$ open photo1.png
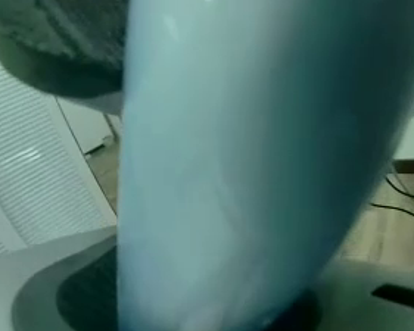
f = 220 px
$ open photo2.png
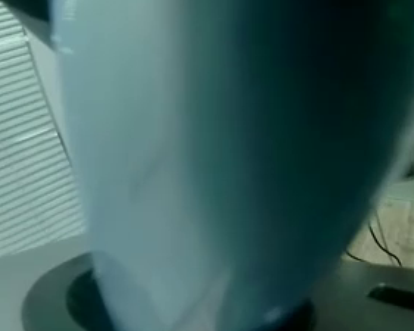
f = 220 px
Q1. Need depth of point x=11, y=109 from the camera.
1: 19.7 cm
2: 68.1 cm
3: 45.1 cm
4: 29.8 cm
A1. 3

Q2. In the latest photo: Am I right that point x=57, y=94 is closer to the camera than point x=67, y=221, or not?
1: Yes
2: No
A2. 1

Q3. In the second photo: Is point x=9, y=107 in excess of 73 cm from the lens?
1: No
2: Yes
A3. 1

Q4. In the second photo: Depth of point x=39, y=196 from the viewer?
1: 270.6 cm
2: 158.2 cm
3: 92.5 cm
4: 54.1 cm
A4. 4

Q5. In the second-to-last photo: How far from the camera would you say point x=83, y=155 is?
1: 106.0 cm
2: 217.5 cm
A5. 1

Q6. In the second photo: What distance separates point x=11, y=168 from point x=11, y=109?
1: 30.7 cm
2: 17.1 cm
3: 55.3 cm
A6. 2

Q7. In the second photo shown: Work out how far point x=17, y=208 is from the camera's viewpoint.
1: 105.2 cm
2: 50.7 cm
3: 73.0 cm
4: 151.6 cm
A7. 2

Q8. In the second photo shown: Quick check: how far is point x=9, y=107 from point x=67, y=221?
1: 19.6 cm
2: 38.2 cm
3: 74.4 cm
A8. 2

